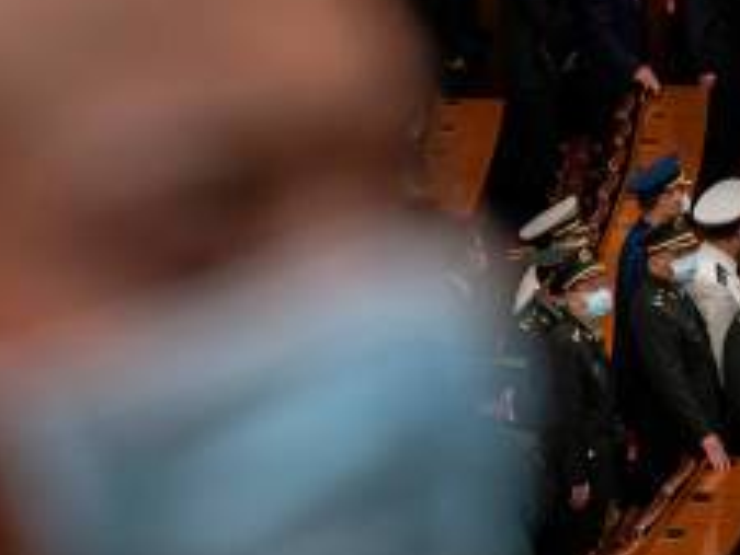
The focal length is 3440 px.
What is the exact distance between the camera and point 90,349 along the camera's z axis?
0.92 meters

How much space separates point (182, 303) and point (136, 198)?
3cm

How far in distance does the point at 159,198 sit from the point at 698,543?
11.5 meters

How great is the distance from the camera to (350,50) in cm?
97

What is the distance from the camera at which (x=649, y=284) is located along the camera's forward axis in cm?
1367

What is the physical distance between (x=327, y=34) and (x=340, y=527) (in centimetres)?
14

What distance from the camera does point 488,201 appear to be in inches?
674

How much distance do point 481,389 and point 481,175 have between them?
15.6 meters

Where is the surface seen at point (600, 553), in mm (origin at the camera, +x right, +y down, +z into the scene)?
(879, 1057, 13108)

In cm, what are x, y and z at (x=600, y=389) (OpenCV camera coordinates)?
(88, 43, 1321)

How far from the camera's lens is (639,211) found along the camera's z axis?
1535 cm

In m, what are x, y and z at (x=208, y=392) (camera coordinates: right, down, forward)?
(-0.04, 0.03, 0.93)

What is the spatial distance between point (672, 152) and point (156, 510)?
15.3 meters

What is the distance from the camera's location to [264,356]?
3.07ft

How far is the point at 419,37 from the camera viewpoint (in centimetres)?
102

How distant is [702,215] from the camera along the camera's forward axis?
1438 centimetres

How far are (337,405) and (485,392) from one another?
0.45 feet

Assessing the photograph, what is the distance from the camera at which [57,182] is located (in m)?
0.91
